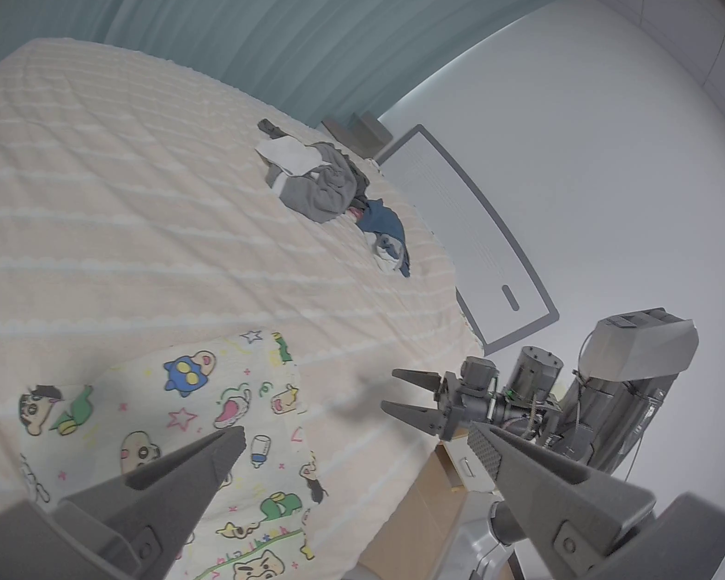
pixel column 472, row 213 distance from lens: 129.9 cm
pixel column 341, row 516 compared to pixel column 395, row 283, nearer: pixel column 341, row 516
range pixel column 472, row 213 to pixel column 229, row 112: 126.5 cm
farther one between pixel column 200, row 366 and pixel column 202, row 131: pixel column 202, row 131
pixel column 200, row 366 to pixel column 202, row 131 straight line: 57.5 cm
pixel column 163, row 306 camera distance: 23.3 cm
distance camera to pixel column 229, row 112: 60.3 cm
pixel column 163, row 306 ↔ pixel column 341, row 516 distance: 35.7 cm
